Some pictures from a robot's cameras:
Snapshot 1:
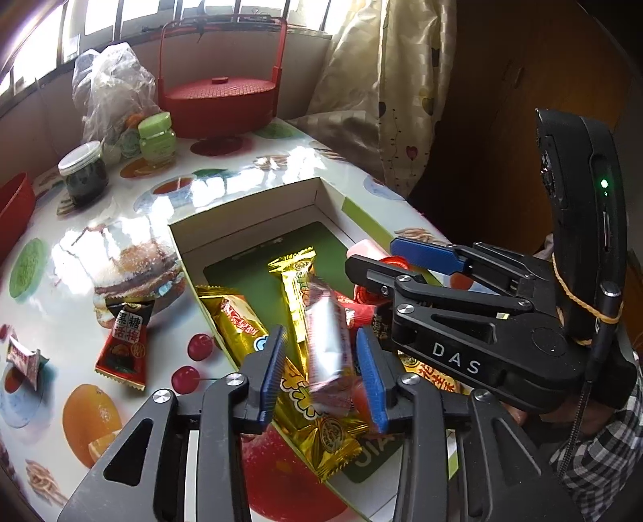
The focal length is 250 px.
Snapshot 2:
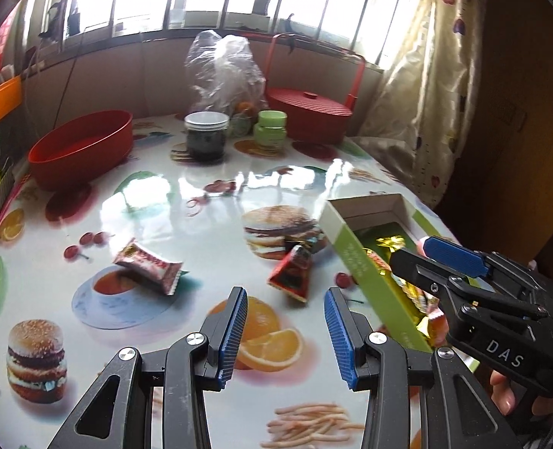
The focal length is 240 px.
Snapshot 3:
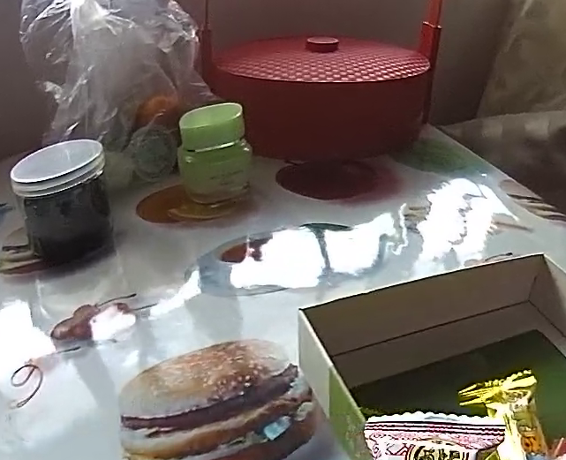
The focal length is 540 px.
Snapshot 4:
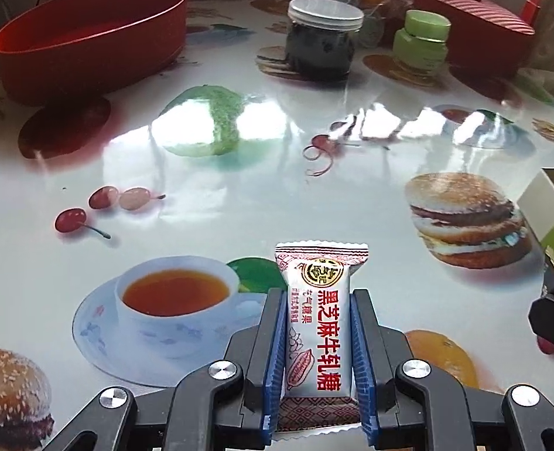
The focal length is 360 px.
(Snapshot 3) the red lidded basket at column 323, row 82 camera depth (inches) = 17.4
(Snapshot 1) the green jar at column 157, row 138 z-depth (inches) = 9.6
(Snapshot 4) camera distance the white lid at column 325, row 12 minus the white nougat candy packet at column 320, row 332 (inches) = 6.7
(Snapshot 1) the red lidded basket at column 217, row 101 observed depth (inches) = 11.3
